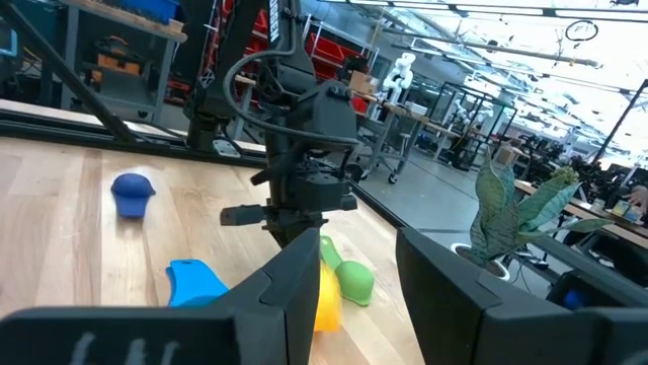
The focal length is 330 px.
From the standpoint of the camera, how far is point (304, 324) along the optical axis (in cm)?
7.5

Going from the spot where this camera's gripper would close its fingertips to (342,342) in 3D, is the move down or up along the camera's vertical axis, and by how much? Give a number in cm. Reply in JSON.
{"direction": "down", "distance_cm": 15.3}

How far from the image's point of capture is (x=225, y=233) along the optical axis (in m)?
0.471

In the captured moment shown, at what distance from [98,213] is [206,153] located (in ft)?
0.961

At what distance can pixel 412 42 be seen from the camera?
18.268ft

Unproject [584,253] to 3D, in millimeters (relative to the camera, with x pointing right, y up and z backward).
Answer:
(1849, -490, -2313)

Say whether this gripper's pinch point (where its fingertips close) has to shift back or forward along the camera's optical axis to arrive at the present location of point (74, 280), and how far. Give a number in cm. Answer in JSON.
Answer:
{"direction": "forward", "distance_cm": 20.1}

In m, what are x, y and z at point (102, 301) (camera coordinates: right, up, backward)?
(-0.206, -0.108, -0.300)

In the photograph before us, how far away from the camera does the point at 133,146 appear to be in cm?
60.3

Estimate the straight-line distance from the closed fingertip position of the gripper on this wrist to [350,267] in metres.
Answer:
0.350

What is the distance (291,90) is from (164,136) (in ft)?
1.314

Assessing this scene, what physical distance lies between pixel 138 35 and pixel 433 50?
4456mm

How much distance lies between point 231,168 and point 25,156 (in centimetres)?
32.6

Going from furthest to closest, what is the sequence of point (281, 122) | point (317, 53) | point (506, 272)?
point (317, 53) > point (506, 272) > point (281, 122)

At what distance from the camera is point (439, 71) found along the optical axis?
559.0 cm

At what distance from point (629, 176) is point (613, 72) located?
276.4cm

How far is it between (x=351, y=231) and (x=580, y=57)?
18.757 ft

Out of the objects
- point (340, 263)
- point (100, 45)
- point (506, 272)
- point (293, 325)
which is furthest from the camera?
point (100, 45)

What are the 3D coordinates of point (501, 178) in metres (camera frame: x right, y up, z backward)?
(0.247, 0.009, -0.457)

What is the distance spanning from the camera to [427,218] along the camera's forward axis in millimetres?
3576

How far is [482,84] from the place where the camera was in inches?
216.40

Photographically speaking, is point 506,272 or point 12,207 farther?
point 506,272

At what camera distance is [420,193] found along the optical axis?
173.28 inches

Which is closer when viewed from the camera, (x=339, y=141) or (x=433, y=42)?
(x=339, y=141)

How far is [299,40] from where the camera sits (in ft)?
1.468

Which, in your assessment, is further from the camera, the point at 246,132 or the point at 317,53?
the point at 317,53

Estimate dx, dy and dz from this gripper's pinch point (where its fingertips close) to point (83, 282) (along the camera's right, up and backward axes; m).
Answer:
(-0.243, -0.075, -0.202)
